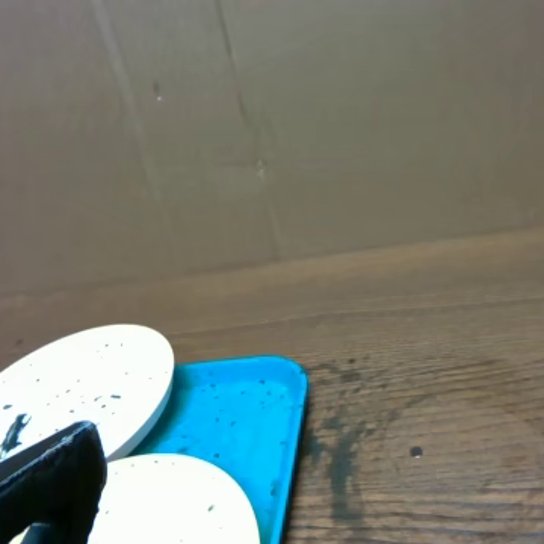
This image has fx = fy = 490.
For alignment with the tray at 230,422, would you move the gripper left or right?
left

How far away from the viewer does the white plate at 95,378 sit?
about 0.437 m

Compute the lateral displacement of the white plate at 95,378 from the center of the fingertips.
0.217 m to the left

how far do the fingers have to go forward to get to the tray at 230,422
about 0.221 m

